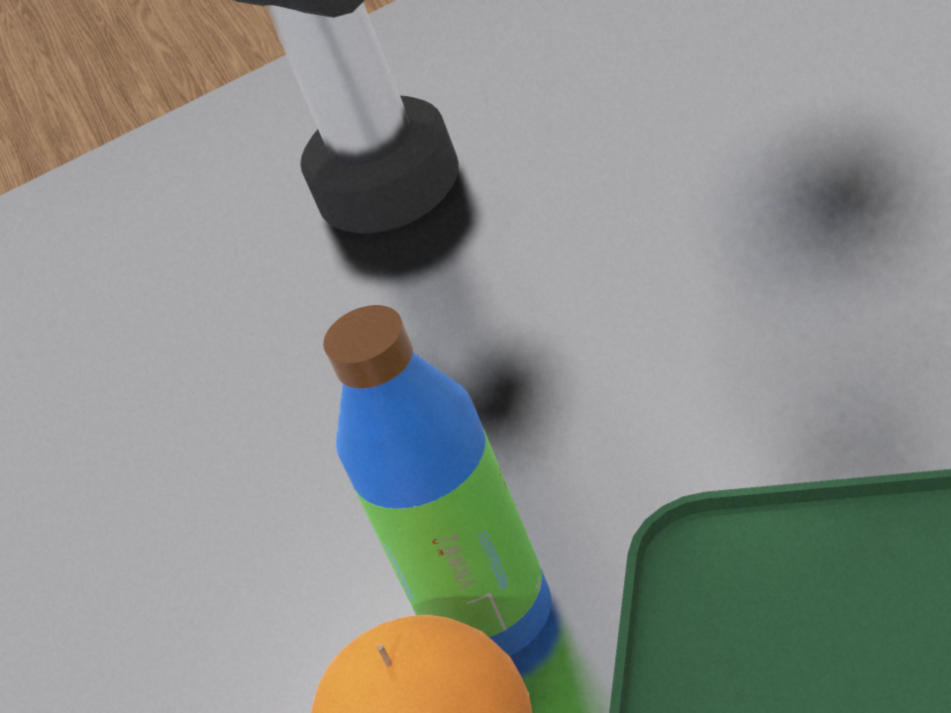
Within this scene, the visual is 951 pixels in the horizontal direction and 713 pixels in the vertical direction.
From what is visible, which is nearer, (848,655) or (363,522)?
(848,655)

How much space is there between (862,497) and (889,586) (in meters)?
0.048

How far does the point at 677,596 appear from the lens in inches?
31.31

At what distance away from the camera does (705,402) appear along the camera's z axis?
87.4cm

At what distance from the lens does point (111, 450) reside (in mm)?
970

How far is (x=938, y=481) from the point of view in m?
0.792

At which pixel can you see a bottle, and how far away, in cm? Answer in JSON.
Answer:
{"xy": [432, 483], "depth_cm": 73.6}

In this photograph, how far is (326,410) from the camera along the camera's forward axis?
3.098ft

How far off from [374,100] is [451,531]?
317 mm

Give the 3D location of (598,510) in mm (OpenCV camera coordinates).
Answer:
(52, 65, 846)

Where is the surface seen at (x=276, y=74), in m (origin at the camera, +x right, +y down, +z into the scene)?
(-0.117, -0.166, 1.176)

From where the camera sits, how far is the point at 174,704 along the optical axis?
2.744 feet

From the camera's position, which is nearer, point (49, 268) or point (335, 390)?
point (335, 390)

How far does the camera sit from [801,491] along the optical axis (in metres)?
0.808

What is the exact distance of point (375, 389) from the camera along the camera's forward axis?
0.721 meters

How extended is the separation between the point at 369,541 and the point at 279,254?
0.225 metres

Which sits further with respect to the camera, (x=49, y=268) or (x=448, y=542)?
(x=49, y=268)

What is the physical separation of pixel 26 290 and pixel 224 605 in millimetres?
295
